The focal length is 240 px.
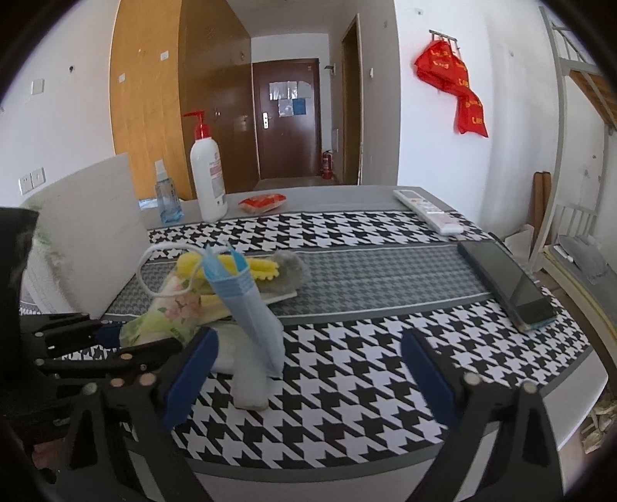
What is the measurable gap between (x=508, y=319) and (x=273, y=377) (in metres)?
0.229

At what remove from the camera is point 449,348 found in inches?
6.20

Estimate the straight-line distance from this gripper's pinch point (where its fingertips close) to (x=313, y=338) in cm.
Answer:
5.5

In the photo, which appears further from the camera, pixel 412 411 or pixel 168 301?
pixel 168 301

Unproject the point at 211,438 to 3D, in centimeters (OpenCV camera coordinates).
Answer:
(-6.1, 11.0, 10.8)

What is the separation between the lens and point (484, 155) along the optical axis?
113.0 centimetres

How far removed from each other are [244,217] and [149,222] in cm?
23.8

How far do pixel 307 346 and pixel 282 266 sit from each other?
0.068 m

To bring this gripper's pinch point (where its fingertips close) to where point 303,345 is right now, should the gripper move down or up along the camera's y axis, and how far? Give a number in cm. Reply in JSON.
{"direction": "down", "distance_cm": 2.7}

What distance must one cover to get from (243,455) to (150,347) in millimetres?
88

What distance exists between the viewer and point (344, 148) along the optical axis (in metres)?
2.566

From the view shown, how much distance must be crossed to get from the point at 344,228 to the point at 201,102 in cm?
170.9

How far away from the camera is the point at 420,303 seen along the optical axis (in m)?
0.204

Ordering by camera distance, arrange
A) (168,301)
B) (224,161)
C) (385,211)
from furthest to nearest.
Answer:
(224,161), (385,211), (168,301)

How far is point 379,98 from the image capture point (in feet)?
4.191

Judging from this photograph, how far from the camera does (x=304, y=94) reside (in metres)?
2.993

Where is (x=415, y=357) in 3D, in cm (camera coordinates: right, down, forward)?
(4.6, 4.1, 8.9)

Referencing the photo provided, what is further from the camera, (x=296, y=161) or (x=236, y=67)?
(x=296, y=161)

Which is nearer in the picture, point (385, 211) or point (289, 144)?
point (385, 211)

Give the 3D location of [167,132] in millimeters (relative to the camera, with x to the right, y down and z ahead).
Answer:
(-873, -802, 1102)

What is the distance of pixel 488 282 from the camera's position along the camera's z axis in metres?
0.211

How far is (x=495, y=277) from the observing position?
0.208m

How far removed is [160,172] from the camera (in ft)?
1.177

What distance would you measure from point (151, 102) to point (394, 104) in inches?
58.68

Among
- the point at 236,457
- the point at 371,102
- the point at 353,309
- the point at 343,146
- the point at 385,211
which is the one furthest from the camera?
the point at 343,146

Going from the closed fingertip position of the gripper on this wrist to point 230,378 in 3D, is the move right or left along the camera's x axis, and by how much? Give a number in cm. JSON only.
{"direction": "left", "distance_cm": 5.8}

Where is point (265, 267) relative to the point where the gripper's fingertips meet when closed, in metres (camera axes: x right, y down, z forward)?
(-0.036, -0.032, 0.060)
